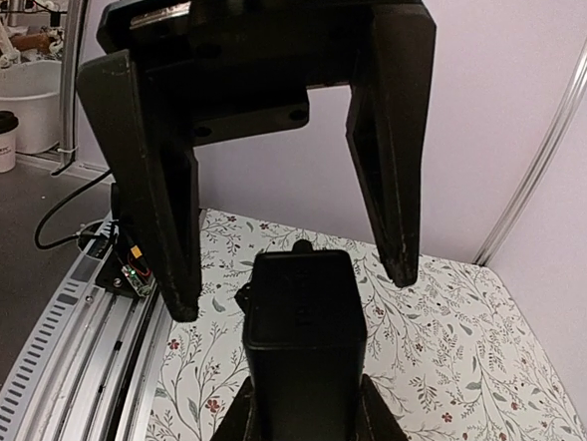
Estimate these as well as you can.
Input: What depth does the camera see point 284,384 at (mm)? Leave out the unit.
Output: 68
Input: Determine the distance from the black plug located at 302,351 to point 295,45. Report lengths in mm. Leave out the unit.
Output: 84
Input: Estimate the true distance between point 496,141 and point 151,204. Report lengths in mm. Leave out the unit.
Output: 749
Input: How far is the black plug located at 302,351 from where the picture was taken (mm)? Leave out the unit.
Output: 64
Input: What is the true 3D distance from point 216,252 to point 146,403 (mm)? Leave out the unit.
Output: 281
Input: what depth is point 151,204 at
Report lengths in mm. Leave out the unit.
Output: 83
